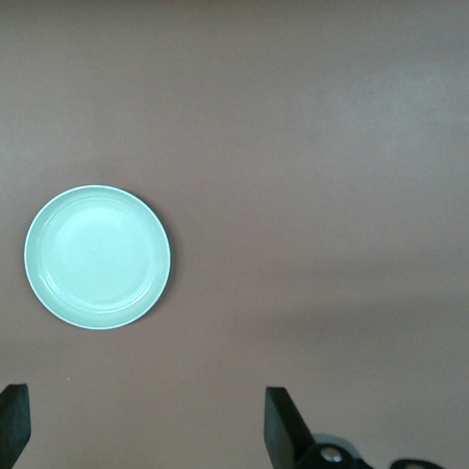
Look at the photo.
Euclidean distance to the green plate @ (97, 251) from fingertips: 41.4 centimetres.
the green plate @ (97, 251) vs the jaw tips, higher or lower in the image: Higher.
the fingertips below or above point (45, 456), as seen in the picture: Above.
